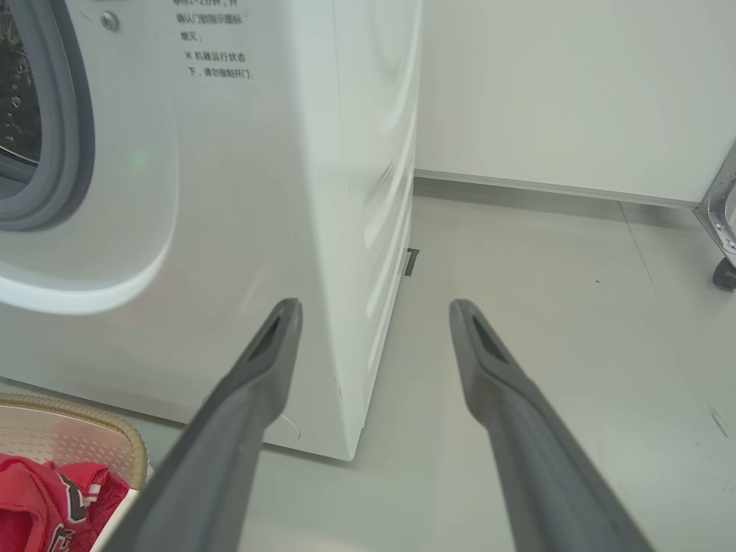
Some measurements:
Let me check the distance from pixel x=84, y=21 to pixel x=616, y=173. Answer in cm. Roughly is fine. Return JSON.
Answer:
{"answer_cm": 86}
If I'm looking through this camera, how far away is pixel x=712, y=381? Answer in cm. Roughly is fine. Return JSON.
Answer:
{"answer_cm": 53}
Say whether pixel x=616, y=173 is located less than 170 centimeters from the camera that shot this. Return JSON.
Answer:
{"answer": true}
